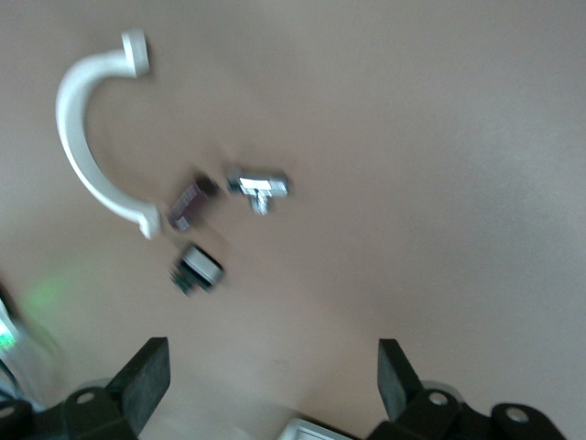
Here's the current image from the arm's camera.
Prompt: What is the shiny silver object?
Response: It looks like a small T-shaped metal pipe fitting.

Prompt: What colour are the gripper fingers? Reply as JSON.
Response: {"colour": "black"}

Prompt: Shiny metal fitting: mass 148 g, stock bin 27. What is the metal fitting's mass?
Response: The metal fitting's mass is 148 g.

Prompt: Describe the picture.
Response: A blurry view from a gripper shows a white curved piece, a shiny metal fitting and two small dark objects on a plain beige surface, with black gripper fingers at the bottom.

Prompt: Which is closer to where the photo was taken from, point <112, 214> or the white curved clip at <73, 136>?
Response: white curved clip at <73, 136>

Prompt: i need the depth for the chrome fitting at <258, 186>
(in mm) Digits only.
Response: 343

